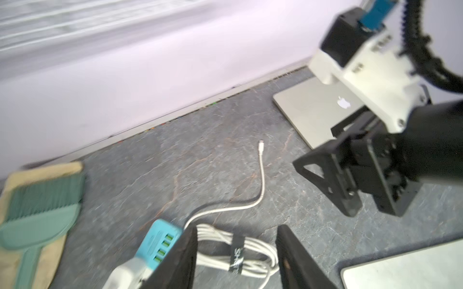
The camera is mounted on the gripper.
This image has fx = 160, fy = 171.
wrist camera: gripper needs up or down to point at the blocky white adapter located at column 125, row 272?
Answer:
Down.
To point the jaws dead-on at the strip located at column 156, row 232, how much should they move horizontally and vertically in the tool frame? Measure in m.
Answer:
0.13 meters left, 0.17 meters down.
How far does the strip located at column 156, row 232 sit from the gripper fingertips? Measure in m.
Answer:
0.24 meters.
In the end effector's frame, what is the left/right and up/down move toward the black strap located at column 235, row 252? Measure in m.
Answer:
0.00 meters right, 0.18 meters down.
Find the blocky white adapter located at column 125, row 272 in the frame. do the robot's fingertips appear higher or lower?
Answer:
Higher.
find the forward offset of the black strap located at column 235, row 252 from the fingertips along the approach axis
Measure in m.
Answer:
0.10 meters.
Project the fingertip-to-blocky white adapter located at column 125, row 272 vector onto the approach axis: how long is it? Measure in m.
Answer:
0.06 meters.
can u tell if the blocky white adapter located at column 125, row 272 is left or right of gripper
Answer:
Left.
